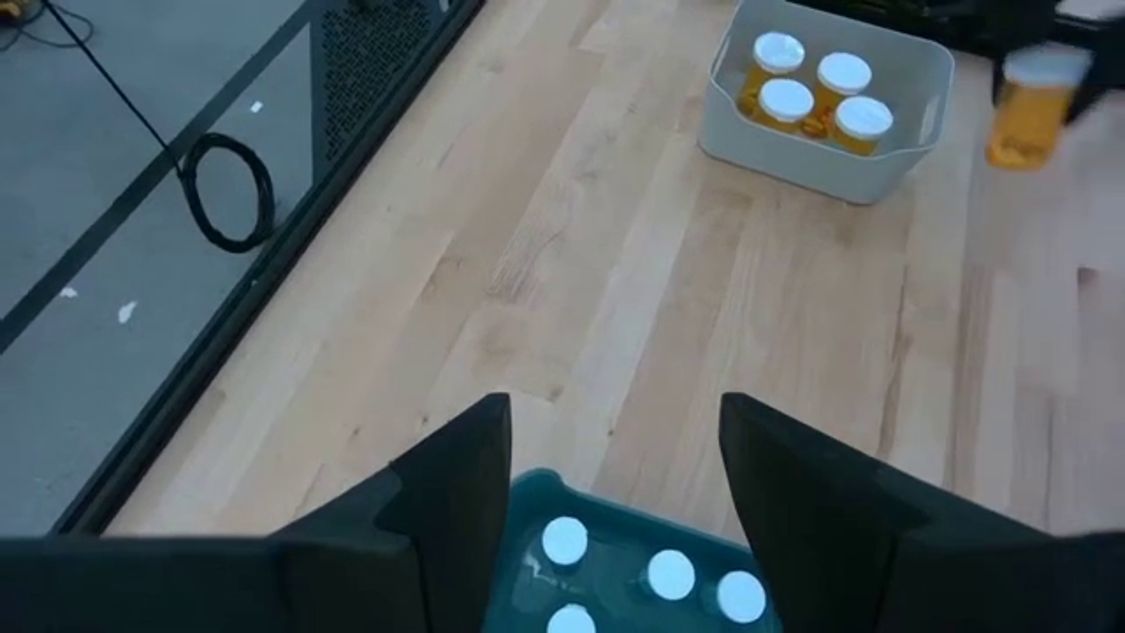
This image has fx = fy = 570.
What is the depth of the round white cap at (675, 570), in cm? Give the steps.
Real span ≈ 2.6 cm
Edge pixels: (654, 591), (687, 559)
Span in pixels = √((687 - 654)² + (591 - 559)²) = 46 px
Distance = focal length × real span / span in pixels = 570 × 2.6 / 46 = 32.2 cm
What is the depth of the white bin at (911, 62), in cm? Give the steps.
Real span ≈ 20.0 cm
Edge pixels: (710, 72), (939, 134)
Span in pixels = √((939 - 710)² + (134 - 72)²) = 237 px
Distance = focal length × real span / span in pixels = 570 × 20.0 / 237 = 48.1 cm
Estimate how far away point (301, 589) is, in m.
0.039
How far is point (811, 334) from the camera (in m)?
0.459
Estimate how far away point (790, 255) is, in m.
0.493
